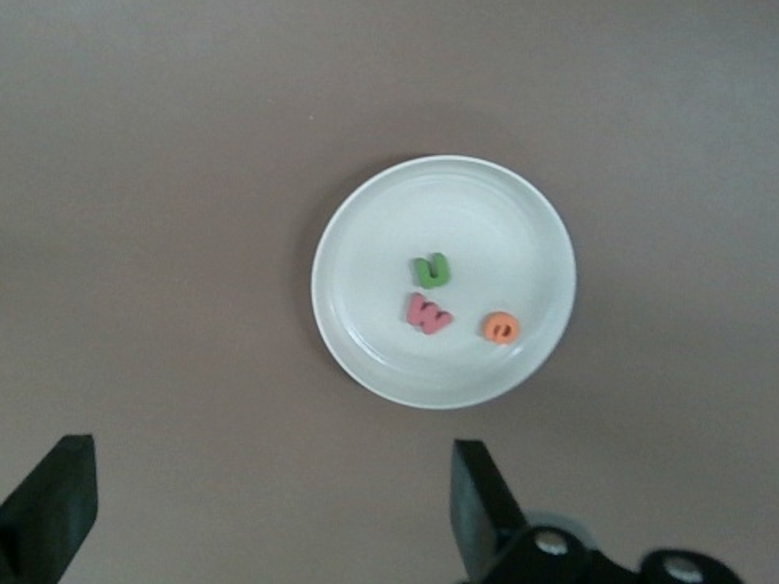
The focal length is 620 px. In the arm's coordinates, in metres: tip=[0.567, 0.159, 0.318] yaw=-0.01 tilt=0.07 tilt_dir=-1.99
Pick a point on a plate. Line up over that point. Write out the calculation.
Plate: pixel (395, 352)
Going straight down, the gripper lands at: (313, 231)
Gap right in the image ≈ 0.064 m
Gap up in the image ≈ -0.099 m
Image right, in the arm's axes = (cos(yaw), sin(yaw)) = (cos(-0.01), sin(-0.01)) = (1.000, -0.010)
Image up, in the arm's axes = (-sin(yaw), cos(yaw)) = (0.010, 1.000)
Move = gap right · image right + gap up · image up = 0.064 · (1.000, -0.010) + (-0.099) · (0.010, 1.000) = (0.063, -0.100) m
Goal = tip + move = (0.567, 0.159) + (0.063, -0.100) = (0.630, 0.059) m
Distance to move = √(0.063² + (-0.100)²) = 0.118 m
Lined up before moving (within 0.02 m)? 0.118 ≥ 0.02, so no
